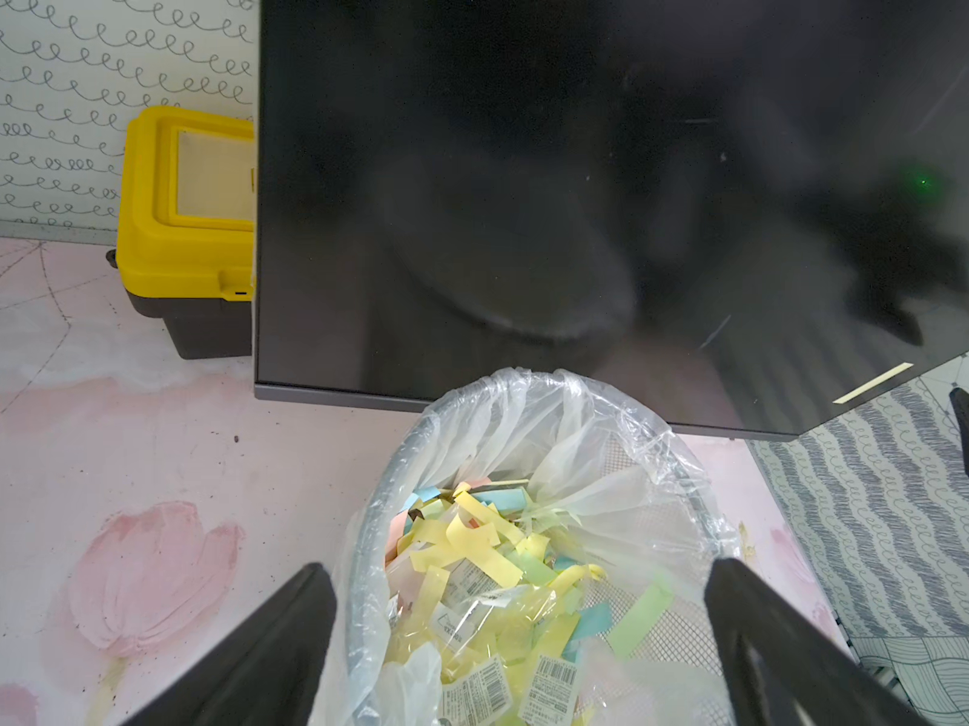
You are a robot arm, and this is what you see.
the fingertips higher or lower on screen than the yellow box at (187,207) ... lower
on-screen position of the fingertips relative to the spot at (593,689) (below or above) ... above
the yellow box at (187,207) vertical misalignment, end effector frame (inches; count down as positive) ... -1.5
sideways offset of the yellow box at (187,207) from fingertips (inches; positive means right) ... -10.4
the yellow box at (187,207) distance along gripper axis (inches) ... 10.8
